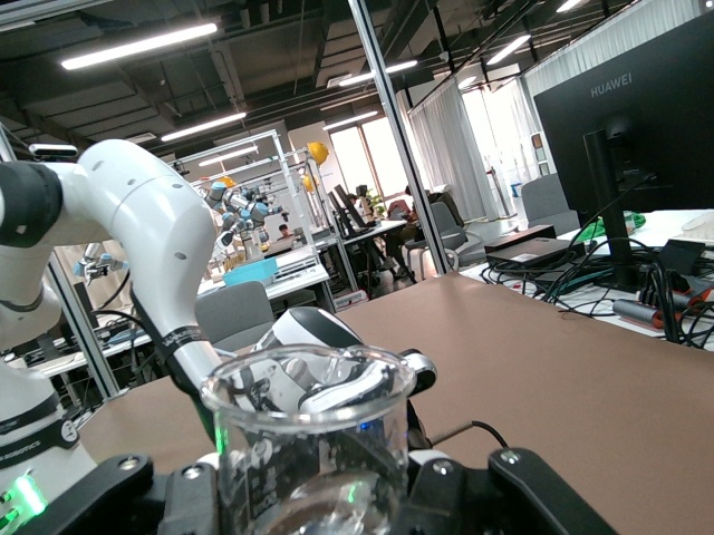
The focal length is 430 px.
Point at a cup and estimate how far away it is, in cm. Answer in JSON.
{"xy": [310, 417], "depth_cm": 10.3}
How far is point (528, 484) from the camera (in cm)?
9.3
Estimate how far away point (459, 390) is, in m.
0.699
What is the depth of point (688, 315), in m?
0.700
